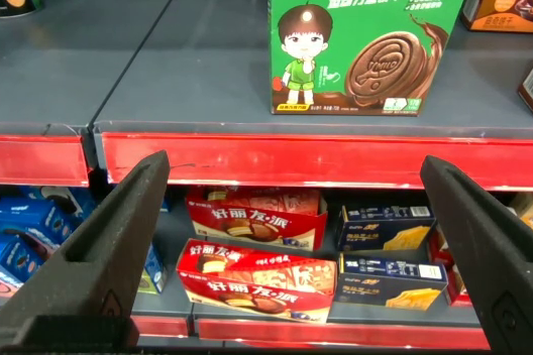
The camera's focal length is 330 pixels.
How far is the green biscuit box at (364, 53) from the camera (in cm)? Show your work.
Real span ≈ 11.0 cm
Edge pixels: (271, 53), (442, 53)
Span in pixels = 442 - 271 = 171 px
Distance from the camera = focal length · real span / span in pixels = 330 · 11.0 / 171 = 21.2 cm
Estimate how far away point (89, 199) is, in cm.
61.6
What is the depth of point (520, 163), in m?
0.242
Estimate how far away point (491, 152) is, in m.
0.239
